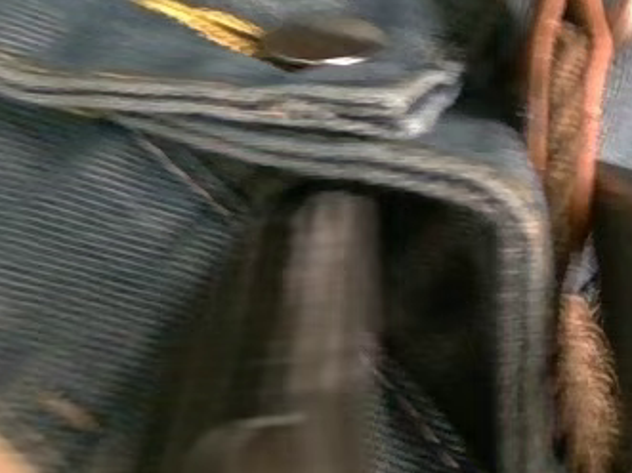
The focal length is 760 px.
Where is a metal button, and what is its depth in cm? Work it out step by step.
Location: (321, 41)
Opposite edges: (262, 41), (386, 41)
Size in pixels = 386 - 262 = 124 px
Physical size ≈ 1.6 cm
Depth = focal length × physical size / size in pixels = 760 × 1.6 / 124 = 9.8 cm
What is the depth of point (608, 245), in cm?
8.1
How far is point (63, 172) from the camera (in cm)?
9.9
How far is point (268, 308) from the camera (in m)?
0.066
